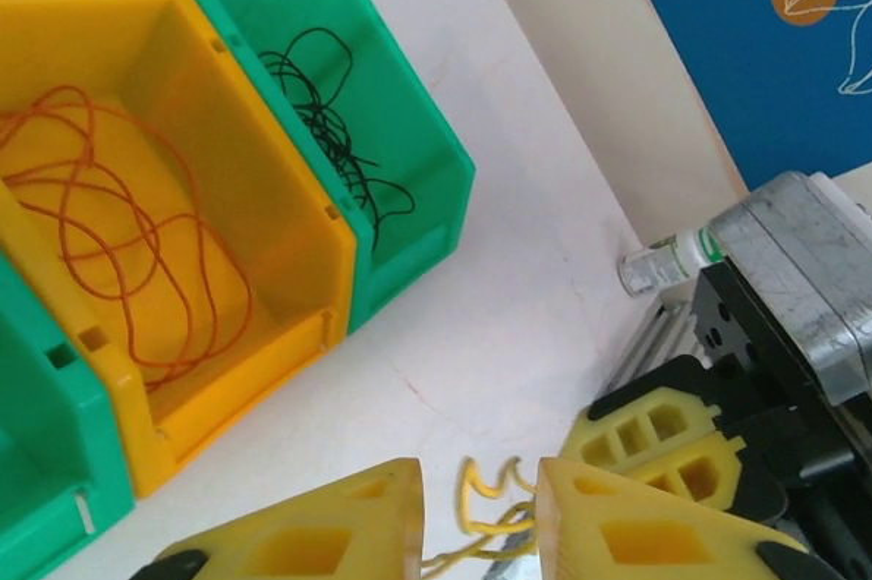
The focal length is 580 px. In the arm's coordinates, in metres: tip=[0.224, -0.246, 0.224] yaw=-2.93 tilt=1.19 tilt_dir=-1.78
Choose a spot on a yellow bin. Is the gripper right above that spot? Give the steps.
Yellow bin: pixel (135, 43)
Spot straight below the gripper: (92, 571)
Gap right in the image ≈ -0.063 m (measured parallel to the ground, though from here the point appears right of the landing spot)
Gap up in the image ≈ 0.204 m
Image right, in the arm's axes = (cos(yaw), sin(yaw)) = (cos(-2.93), sin(-2.93)) = (-0.978, -0.210)
Image up, in the arm's axes = (-sin(yaw), cos(yaw)) = (0.210, -0.978)
Move = gap right * image right + gap up * image up = -0.063 * (-0.978, -0.210) + 0.204 * (0.210, -0.978) = (0.104, -0.186) m
New position = tip + move = (0.224, -0.246) + (0.104, -0.186) = (0.328, -0.432) m
Distance to move = sqrt(0.104^2 + (-0.186)^2) = 0.213 m
Lined up (within 0.02 m)? 0.213 >= 0.02, so no
